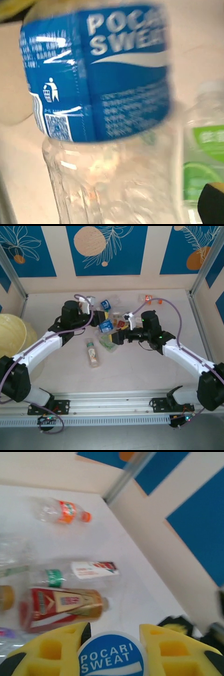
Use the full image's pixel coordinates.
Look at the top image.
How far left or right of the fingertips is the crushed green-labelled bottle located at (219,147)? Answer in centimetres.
12.6 to the right

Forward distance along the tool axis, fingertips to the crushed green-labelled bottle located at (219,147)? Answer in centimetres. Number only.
11.0

